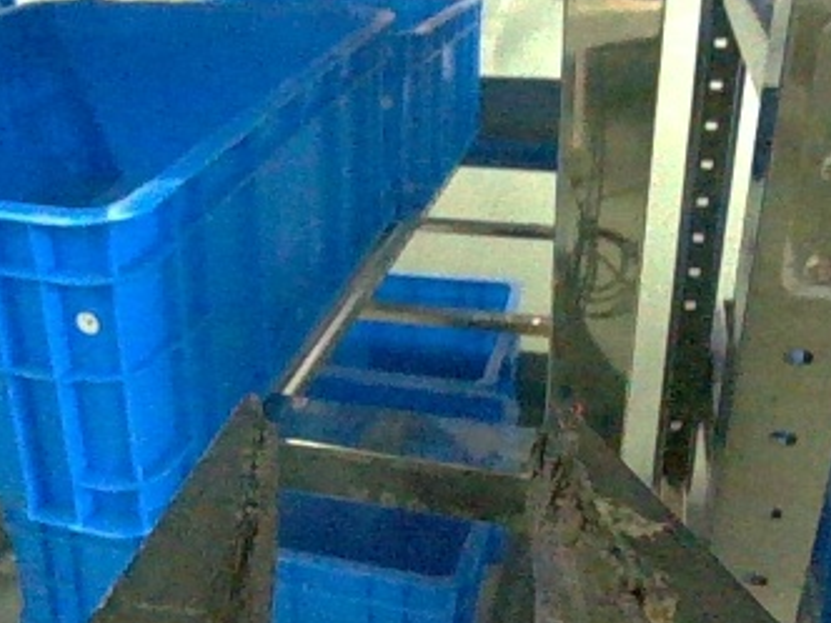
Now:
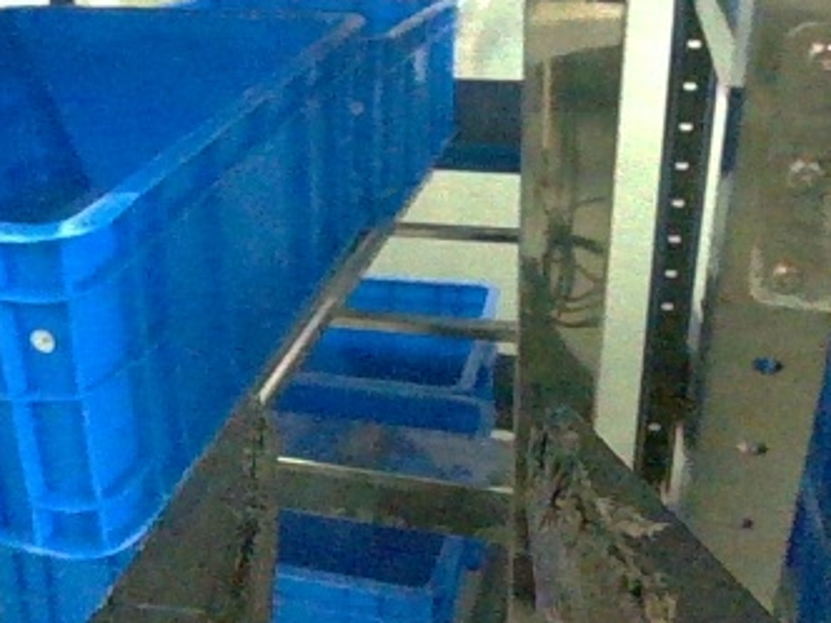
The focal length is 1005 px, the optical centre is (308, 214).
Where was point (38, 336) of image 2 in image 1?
[83, 318]
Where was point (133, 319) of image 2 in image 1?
[175, 302]
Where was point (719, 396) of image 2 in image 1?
[750, 387]
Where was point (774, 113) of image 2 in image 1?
[809, 108]
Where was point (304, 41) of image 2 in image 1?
[336, 35]
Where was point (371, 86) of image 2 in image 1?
[401, 81]
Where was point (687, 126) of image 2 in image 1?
[712, 124]
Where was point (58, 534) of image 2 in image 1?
[99, 512]
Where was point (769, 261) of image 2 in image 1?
[802, 253]
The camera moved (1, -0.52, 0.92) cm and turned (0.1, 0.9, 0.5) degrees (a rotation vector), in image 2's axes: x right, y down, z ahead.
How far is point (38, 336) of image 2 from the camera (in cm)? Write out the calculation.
Same point in image 1: (83, 318)
Lens distortion: small
Corrected for the turn = (83, 318) rotated by (-0.1, -0.9, -0.5) degrees = (67, 322)
Shift in x = 67 - 38 = 29 px
Pixels from centre = 67 - 308 = -241 px
Depth = (focal length × move right - pixels from centre × move ahead) / shift = (1005 × 1 - (-241) × 0.92) / 29 = (1005 - (-221.72)) / 29 = 1226.72 / 29 = 42.3 cm
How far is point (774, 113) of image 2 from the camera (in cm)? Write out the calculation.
Same point in image 1: (809, 108)
Lens distortion: small
Corrected for the turn = (809, 108) rotated by (-0.1, -0.9, -0.5) degrees = (788, 106)
Shift in x = 788 - 774 = 14 px
Pixels from centre = 788 - 308 = 480 px
Depth = (focal length × move right - pixels from centre × move ahead) / shift = (1005 × 1 - 480 × 0.92) / 14 = (1005 - 441.6) / 14 = 563.4 / 14 = 40.2 cm
